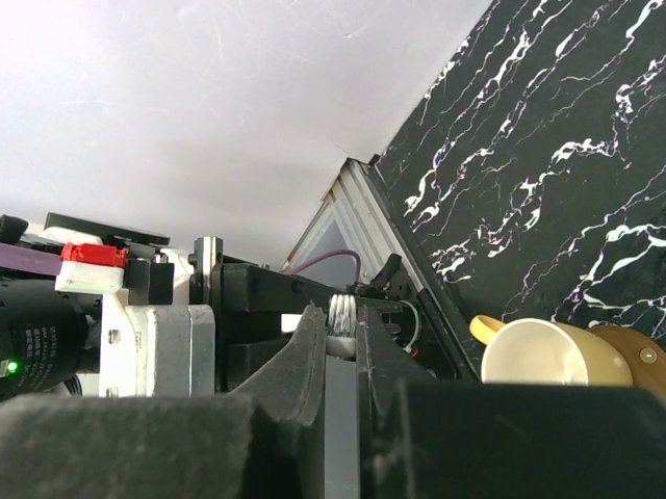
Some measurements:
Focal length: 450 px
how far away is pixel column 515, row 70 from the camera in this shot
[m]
About 0.53 metres
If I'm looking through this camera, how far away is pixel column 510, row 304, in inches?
About 19 inches
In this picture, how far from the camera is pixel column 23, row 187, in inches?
About 26 inches
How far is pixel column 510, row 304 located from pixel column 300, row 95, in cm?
About 42 centimetres
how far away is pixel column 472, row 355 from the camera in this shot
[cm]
About 51 centimetres
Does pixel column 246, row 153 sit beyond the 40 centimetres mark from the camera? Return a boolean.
True
